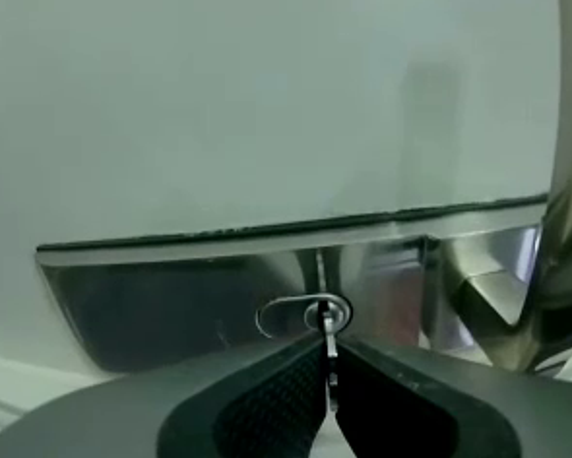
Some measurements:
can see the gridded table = No
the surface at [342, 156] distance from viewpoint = 0.100 metres
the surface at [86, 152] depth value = 0.103 metres
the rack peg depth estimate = Not in view
